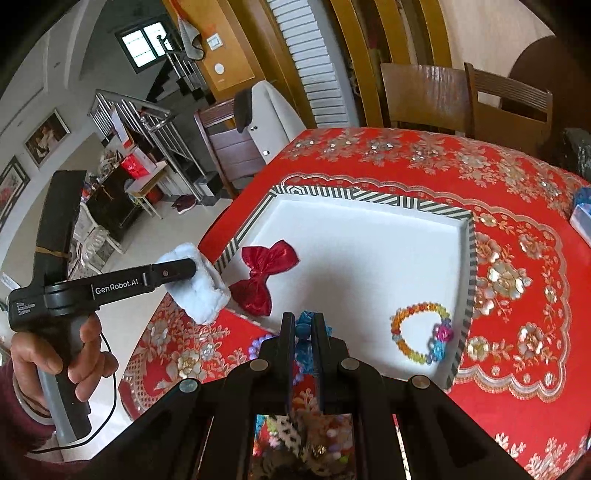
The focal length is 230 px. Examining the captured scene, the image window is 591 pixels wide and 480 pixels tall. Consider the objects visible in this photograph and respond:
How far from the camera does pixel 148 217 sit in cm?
251.6

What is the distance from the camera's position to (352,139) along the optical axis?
492mm

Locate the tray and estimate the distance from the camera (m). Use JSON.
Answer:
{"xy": [369, 205], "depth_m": 0.325}

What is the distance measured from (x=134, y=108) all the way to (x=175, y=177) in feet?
3.239

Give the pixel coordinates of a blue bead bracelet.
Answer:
(306, 320)

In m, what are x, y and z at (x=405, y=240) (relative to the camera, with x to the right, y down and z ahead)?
(0.145, -0.029, 0.283)

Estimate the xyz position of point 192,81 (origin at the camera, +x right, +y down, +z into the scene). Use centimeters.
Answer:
(-158.1, -271.0, 233.1)

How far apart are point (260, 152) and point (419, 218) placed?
0.798 metres

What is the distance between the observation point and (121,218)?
250.6 centimetres

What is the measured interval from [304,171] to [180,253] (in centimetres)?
34.2

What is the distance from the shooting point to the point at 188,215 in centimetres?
210.6

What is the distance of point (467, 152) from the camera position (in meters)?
0.351

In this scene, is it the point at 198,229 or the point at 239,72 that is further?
the point at 198,229

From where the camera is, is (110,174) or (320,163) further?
(110,174)

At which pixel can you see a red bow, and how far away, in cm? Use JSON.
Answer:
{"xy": [264, 275], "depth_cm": 30.9}

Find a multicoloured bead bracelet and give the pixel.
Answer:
[421,332]

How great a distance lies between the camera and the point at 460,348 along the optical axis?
0.164 meters

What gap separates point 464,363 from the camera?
17.6 centimetres

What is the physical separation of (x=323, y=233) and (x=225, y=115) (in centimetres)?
83.3

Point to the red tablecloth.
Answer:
(517, 266)

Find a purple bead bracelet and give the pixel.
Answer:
(258, 343)

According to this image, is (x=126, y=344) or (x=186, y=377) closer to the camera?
(x=186, y=377)

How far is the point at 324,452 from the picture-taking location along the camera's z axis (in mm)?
166
